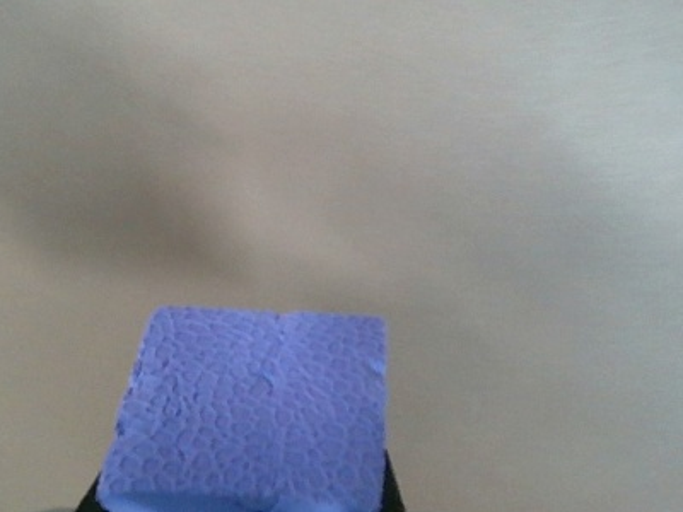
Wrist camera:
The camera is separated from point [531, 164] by 10.1 inches.
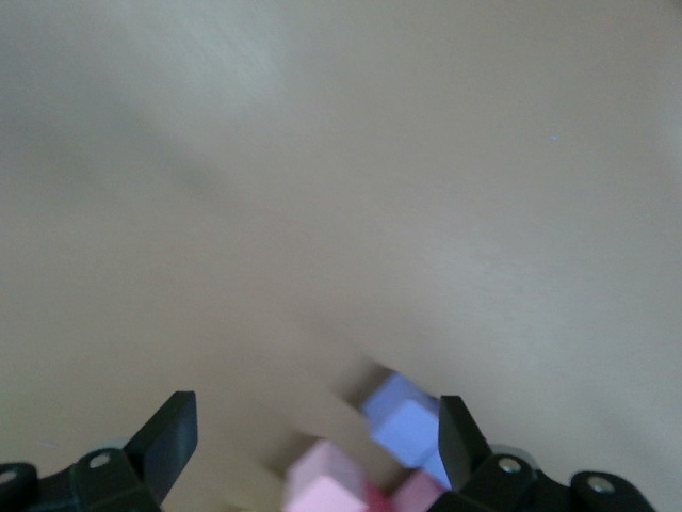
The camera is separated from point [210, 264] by 17.3 inches.
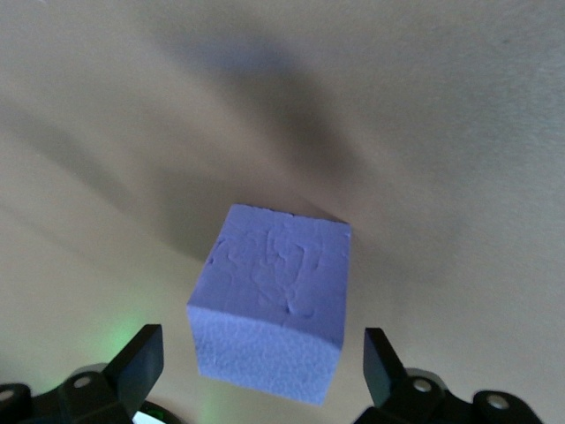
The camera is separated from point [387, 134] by 5.2 inches.
